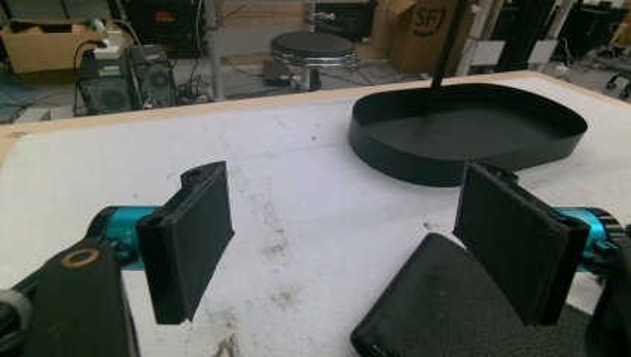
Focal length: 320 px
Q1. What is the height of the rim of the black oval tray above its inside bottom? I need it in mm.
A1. About 29 millimetres

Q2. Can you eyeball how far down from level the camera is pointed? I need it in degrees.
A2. About 36 deg

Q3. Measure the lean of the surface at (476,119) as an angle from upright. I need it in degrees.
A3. About 89 deg

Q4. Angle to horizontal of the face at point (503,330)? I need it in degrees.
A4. About 4 deg

